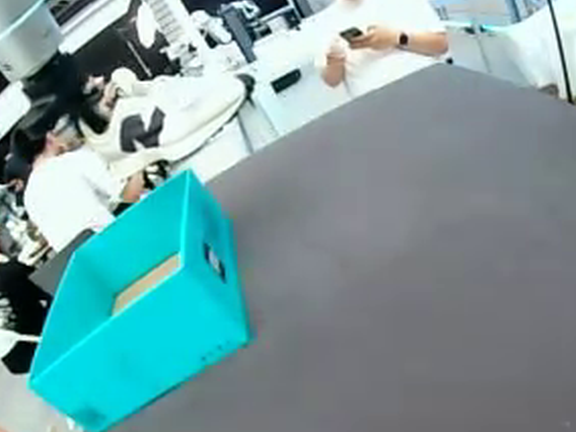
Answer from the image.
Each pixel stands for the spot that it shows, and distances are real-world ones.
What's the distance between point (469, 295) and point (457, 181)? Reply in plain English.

The estimated distance from point (457, 181) to point (469, 295) is 0.225 meters.

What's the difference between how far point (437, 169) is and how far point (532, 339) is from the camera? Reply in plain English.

Along the viewing axis, point (437, 169) lies beyond point (532, 339) by 0.306 meters.

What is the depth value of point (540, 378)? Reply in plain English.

In this image, the depth of point (540, 378) is roughly 0.299 meters.

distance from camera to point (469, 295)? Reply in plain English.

The range from the camera to point (469, 295) is 0.414 meters.

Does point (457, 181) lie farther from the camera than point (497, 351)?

yes

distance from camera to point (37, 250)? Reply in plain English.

Looking through the camera, point (37, 250) is about 2.057 meters away.

